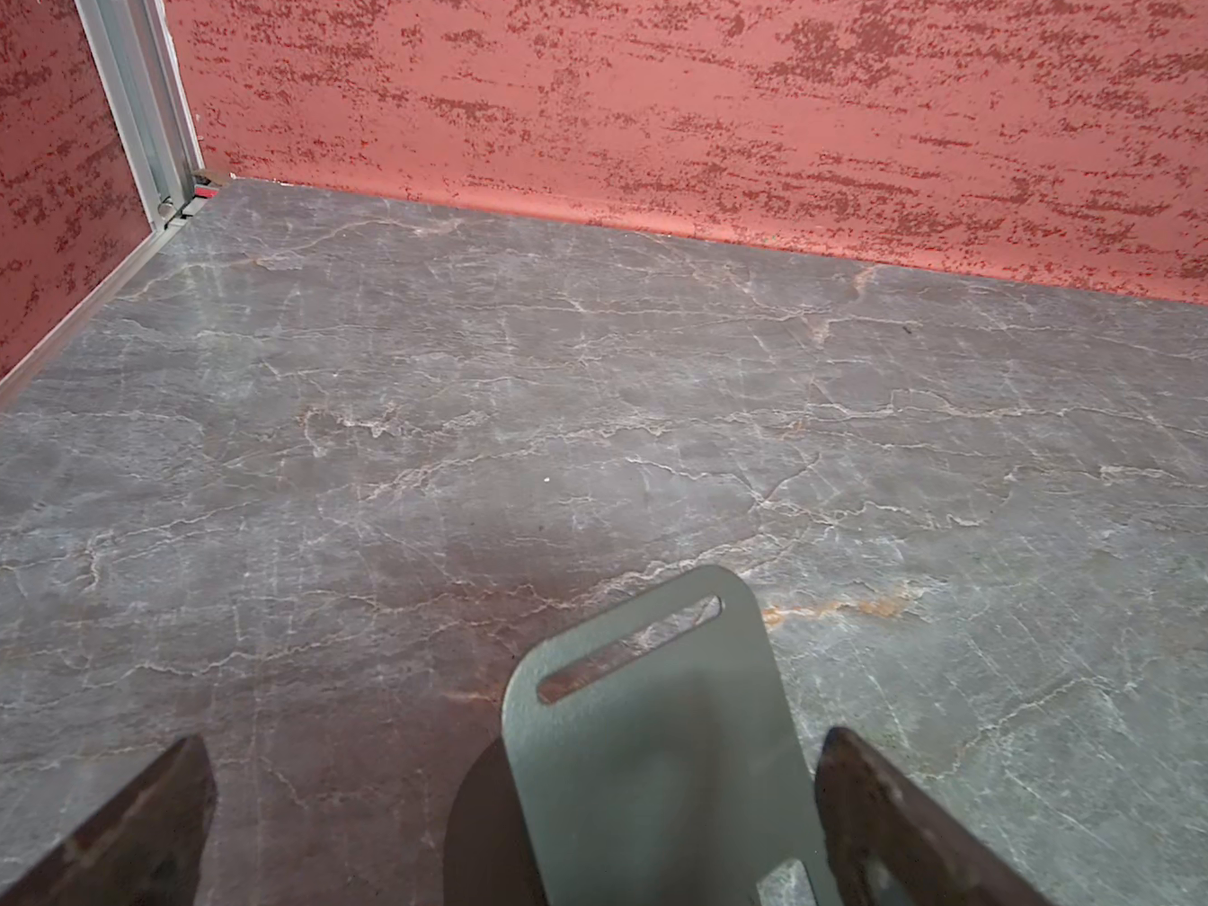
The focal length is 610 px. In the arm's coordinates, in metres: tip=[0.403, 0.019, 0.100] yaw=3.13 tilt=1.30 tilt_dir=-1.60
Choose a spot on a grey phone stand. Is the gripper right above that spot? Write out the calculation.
Grey phone stand: pixel (656, 781)
Going straight down, the gripper lands at: (505, 791)
Error right in the picture: about 0.028 m
Error up in the picture: about 0.004 m
Picture right, in the arm's axes = (cos(yaw), sin(yaw)) = (cos(3.13), sin(3.13)) = (-1.000, 0.012)
Picture up, in the arm's axes = (-sin(yaw), cos(yaw)) = (-0.012, -1.000)
Move = error right * picture right + error up * picture up = 0.028 * (-1.000, 0.012) + 0.004 * (-0.012, -1.000) = (-0.028, -0.004) m
Target = tip + move = (0.403, 0.019) + (-0.028, -0.004) = (0.375, 0.015) m
Distance to move = sqrt((-0.028)^2 + (-0.004)^2) = 0.028 m
Lined up (within 0.02 m)? 0.028 >= 0.02, so no
